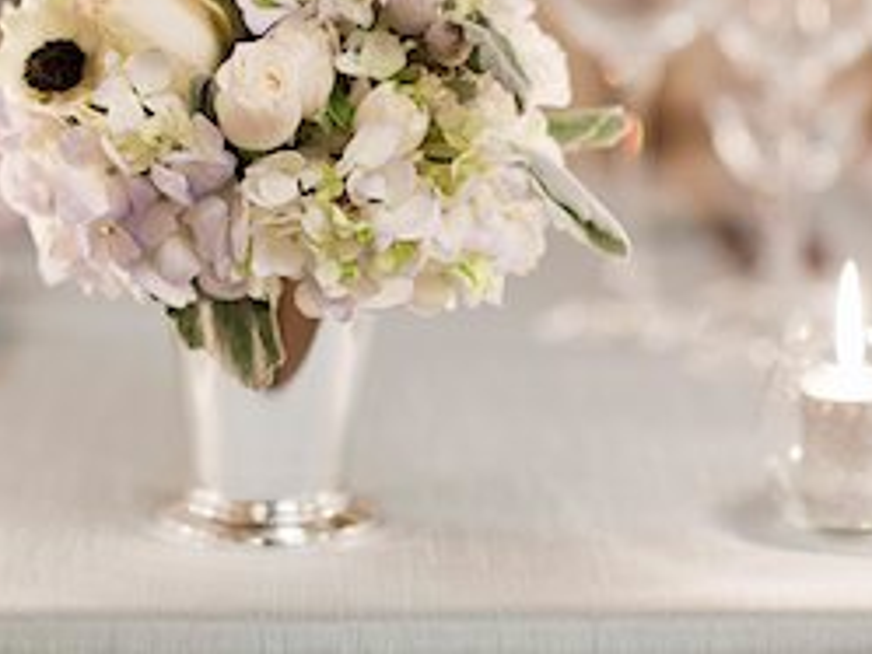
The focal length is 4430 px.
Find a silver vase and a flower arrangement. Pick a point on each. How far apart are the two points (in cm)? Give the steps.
Silver vase: pixel (274, 445), depth ≈ 151.7 cm
Flower arrangement: pixel (288, 103), depth ≈ 143.2 cm
Offset in the image plane ≈ 11.7 cm
Depth offset = 151.7 − 143.2 = 8.5 cm
Straight-line distance = √(offset in the image plane² + depth offset²) = √(11.7² + 8.5²) = 14.5 cm
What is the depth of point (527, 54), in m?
1.483
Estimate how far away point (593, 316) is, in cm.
187.1
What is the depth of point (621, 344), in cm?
181.8
